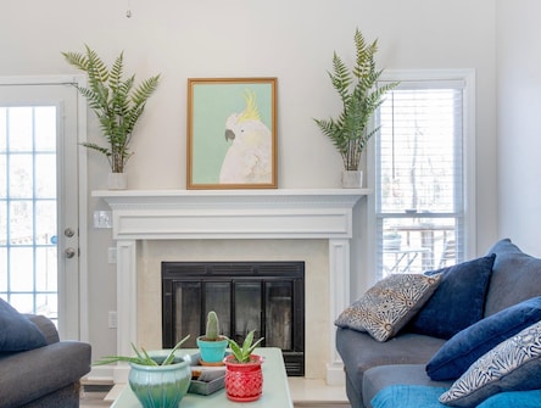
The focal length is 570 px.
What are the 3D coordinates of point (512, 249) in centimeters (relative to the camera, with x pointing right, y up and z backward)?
(125, -23, -306)

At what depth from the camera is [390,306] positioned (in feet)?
9.74

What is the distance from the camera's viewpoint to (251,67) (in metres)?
4.07

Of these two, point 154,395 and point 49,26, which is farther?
point 49,26

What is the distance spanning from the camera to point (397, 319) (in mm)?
2913

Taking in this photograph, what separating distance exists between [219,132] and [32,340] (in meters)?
1.95

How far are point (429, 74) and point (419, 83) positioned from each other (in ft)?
0.28

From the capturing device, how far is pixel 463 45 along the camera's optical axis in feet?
13.5

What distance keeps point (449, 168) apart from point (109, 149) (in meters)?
2.43

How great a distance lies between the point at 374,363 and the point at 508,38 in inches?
97.9

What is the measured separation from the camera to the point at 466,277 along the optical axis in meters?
2.90

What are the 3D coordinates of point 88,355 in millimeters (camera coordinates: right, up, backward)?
(-938, -778, -2906)

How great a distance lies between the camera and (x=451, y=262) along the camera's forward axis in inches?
164

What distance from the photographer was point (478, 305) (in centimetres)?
284

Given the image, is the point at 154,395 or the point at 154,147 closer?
the point at 154,395

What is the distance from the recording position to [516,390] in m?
1.68

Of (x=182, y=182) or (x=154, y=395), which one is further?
(x=182, y=182)

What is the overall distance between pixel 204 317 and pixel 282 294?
0.57m

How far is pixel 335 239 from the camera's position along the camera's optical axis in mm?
3976

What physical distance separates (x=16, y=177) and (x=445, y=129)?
3096 millimetres

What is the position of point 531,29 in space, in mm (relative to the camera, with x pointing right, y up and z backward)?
(1565, 1047, -3533)
